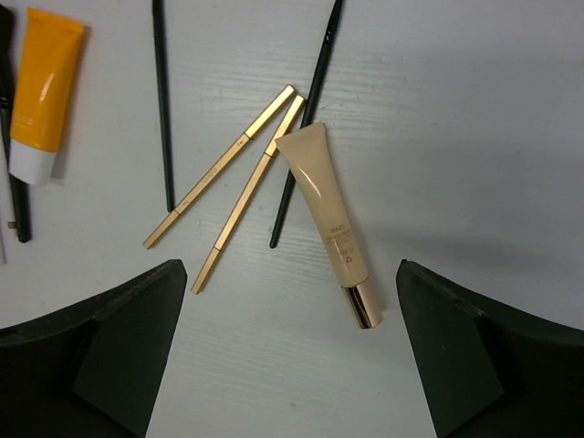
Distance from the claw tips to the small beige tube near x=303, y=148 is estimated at 8.8 cm.
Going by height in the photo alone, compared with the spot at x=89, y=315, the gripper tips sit higher.
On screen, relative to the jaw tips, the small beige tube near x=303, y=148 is higher.
